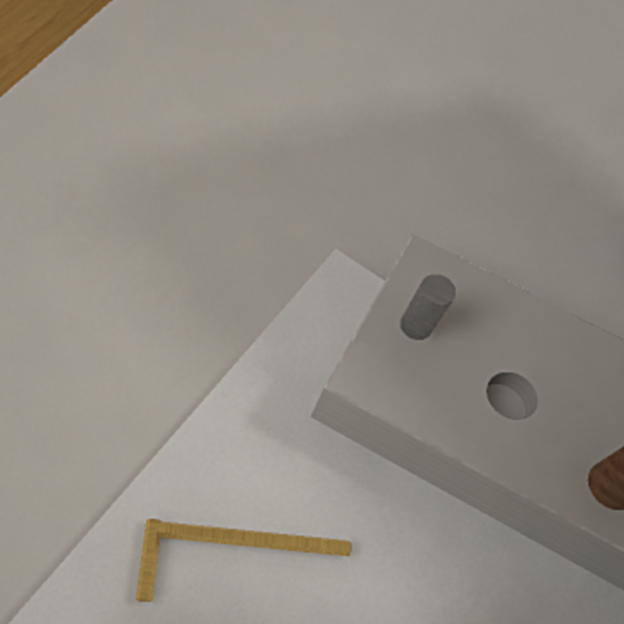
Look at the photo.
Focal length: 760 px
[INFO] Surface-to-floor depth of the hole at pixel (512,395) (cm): 0.6cm
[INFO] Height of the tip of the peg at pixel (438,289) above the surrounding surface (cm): 1.5cm
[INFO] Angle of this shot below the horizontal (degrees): 57°
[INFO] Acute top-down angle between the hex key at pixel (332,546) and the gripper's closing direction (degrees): 4°
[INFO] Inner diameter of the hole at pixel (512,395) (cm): 1.1cm
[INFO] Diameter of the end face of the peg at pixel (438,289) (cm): 0.7cm
